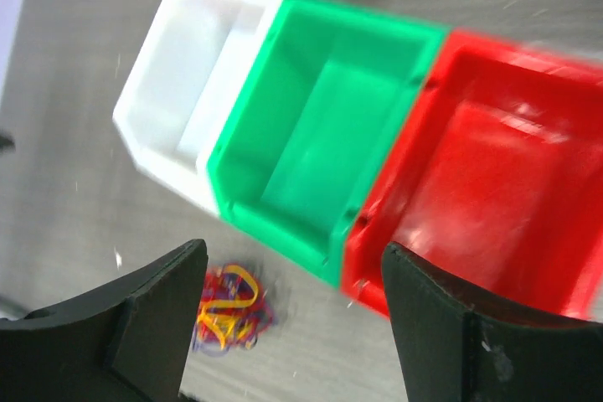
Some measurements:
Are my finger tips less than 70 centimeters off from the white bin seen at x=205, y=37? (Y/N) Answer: Y
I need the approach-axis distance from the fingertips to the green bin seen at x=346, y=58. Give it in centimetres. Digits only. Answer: 20.3
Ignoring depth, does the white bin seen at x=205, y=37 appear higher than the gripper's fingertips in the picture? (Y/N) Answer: Y
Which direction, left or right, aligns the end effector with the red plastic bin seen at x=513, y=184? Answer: right
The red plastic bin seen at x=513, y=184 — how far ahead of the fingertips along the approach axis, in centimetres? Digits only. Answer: 9.1
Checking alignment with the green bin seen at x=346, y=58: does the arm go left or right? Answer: right
